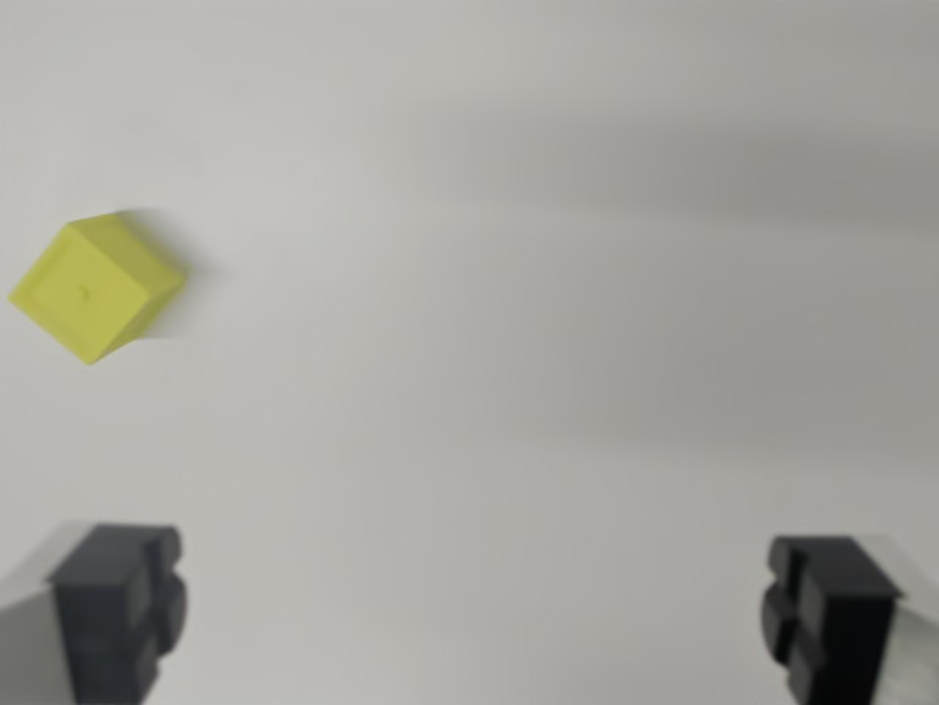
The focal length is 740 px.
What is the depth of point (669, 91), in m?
0.41
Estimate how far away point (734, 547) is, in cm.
48.9
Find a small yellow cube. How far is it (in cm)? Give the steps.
Position in the image: (96, 287)
Opposite edges: (55, 338), (149, 227)
Apparent size = sqrt((149 - 55)^2 + (338 - 227)^2) = 145 px
True size: about 8.2 cm
Distance = focal length * true size / apparent size = 740 * 8.2 / 145 = 41.8 cm
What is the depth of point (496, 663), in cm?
50.9
